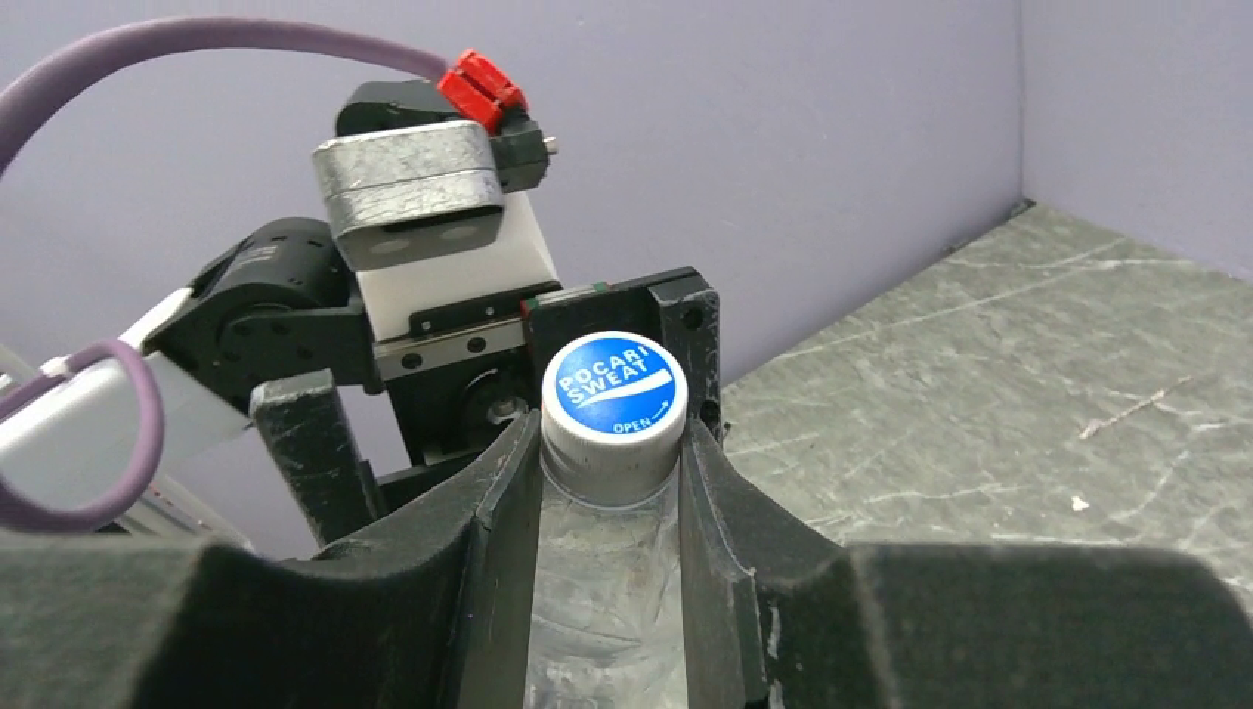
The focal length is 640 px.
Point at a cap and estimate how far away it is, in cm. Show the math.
Location: (615, 383)
Edge pixels: (610, 507), (617, 331)
Span in the image = √((617 − 610)² + (507 − 331)²) = 176 px
Physical span ≈ 3.8 cm
Depth = focal length × physical span / span in the image = 640 × 3.8 / 176 = 13.8 cm
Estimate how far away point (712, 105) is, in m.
0.618
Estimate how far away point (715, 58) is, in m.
0.599
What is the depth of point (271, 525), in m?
0.686
